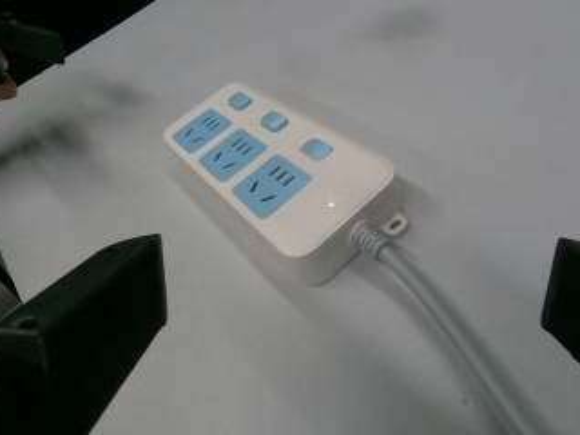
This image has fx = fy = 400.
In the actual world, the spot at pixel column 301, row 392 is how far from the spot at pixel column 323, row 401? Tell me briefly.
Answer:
Best guess: 1cm.
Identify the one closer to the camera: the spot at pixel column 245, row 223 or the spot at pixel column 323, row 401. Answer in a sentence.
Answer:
The spot at pixel column 323, row 401 is nearer the lens.
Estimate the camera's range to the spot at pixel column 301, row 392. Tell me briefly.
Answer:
About 17cm from the camera.
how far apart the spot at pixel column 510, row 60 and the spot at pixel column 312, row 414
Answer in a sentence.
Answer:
That's roughly 24cm.
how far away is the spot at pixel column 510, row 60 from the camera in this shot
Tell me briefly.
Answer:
25cm, roughly.
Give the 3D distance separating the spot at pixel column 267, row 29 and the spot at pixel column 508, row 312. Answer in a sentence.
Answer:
It comes to 35cm.
